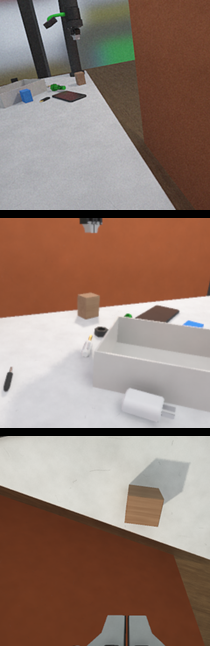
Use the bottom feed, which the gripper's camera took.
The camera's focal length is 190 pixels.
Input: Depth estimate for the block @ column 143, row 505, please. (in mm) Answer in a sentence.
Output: From the viewpoint of this photo, the block @ column 143, row 505 is 216 millimeters away.
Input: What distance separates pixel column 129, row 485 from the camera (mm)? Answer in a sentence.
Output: The distance from the camera to pixel column 129, row 485 is 255 millimeters.
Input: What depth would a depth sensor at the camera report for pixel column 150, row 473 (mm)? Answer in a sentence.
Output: The estimated depth of pixel column 150, row 473 from the camera is 249 millimeters.
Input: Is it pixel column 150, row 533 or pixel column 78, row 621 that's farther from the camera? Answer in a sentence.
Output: Of pixel column 150, row 533 and pixel column 78, row 621, the one with the larger depth is pixel column 78, row 621.
